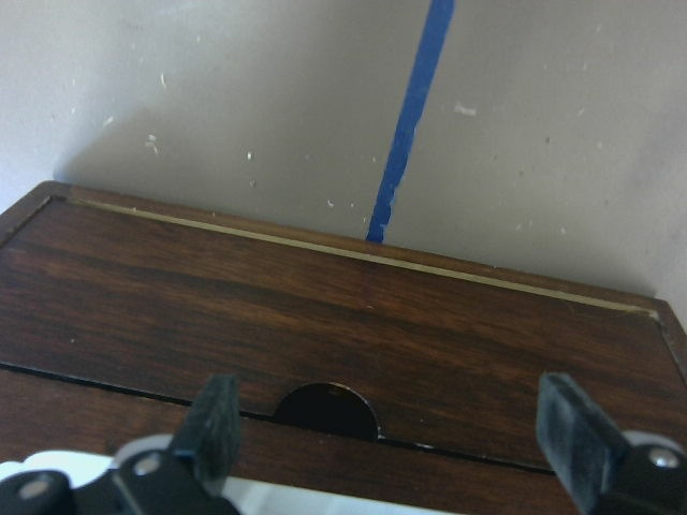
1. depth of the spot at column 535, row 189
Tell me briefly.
0.244 m, roughly.
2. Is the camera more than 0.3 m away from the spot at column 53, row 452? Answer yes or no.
no
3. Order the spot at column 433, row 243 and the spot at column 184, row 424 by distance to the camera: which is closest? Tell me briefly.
That's the spot at column 184, row 424.
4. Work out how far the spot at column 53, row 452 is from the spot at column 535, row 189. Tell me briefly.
Roughly 0.224 m.
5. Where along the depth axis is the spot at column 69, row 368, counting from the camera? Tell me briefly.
The camera is 0.185 m from the spot at column 69, row 368.
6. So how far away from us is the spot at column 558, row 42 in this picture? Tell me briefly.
Approximately 0.202 m.
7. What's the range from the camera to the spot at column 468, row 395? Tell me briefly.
Depth: 0.205 m.
